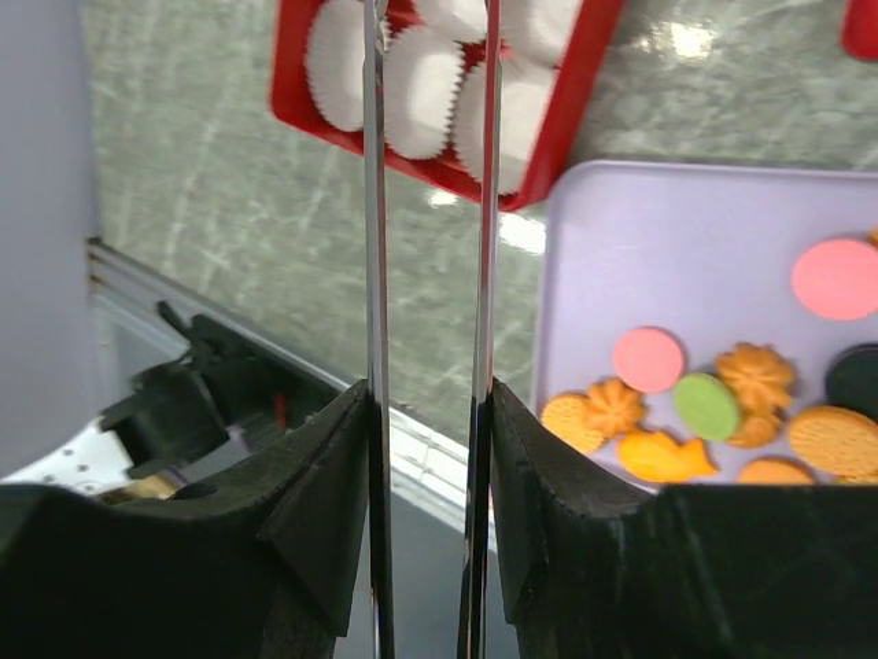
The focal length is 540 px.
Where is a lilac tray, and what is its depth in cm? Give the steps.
Position in the image: (687, 250)
Endpoints: (704, 368), (707, 166)
Apparent size = sqrt((707 - 704)^2 + (368 - 166)^2) = 202 px
True size ≈ 12.4 cm
Depth = focal length * true size / apparent size = 540 * 12.4 / 202 = 33.1 cm
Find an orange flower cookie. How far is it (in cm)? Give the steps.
Position in the image: (755, 371)
Endpoints: (735, 346), (783, 408)
Apparent size = sqrt((783 - 735)^2 + (408 - 346)^2) = 78 px
True size ≈ 4.4 cm
Depth = focal length * true size / apparent size = 540 * 4.4 / 78 = 30.5 cm
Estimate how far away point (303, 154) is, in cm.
45.1
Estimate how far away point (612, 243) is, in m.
0.35
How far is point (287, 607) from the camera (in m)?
0.07
